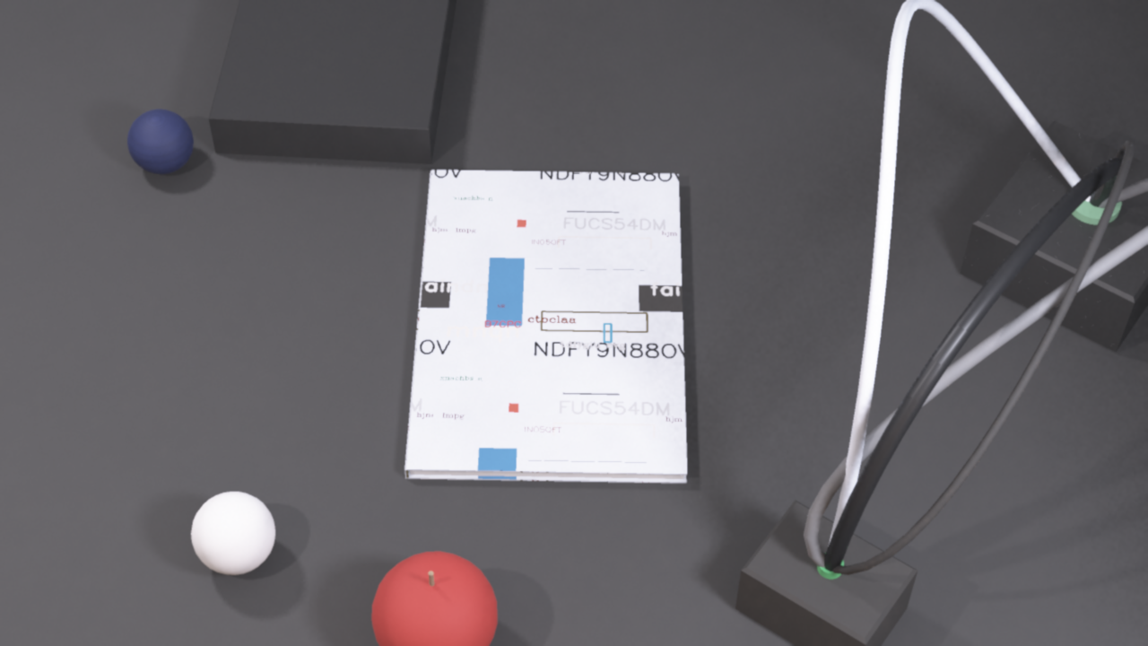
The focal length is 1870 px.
1. Give me the depth of the book near (550, 329).
1.071 m.
2. How much distance separates the camera from the ball near (160, 141)?
1.128 m.
3. What's the straight distance from the book near (550, 329) over to the ball near (160, 141)?
0.268 m.
4. depth of the spot at pixel (368, 575)
0.978 m.
5. Can you estimate how far the spot at pixel (368, 575) is from the spot at pixel (526, 373)?
0.150 m.
